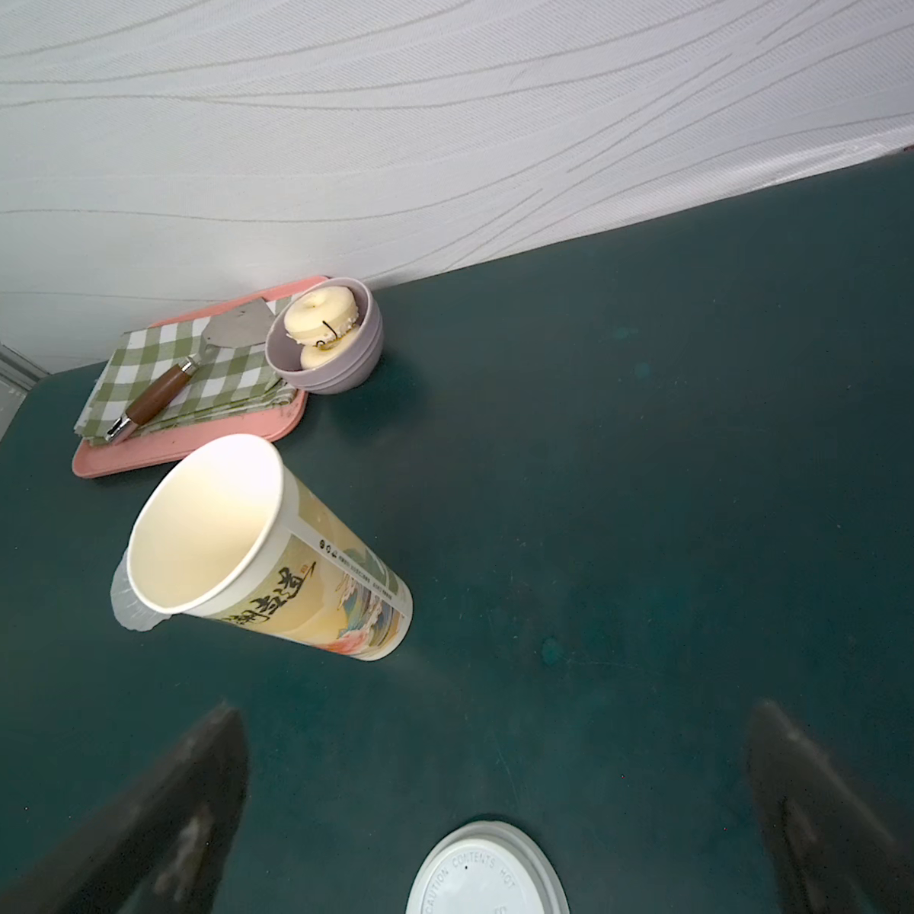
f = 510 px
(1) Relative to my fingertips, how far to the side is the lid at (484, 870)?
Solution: right by 3 millimeters
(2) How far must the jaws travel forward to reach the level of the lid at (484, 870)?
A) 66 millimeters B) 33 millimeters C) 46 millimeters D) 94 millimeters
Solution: D
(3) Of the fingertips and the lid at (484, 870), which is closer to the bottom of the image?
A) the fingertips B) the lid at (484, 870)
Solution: B
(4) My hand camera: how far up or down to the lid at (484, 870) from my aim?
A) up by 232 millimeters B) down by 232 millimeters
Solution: B
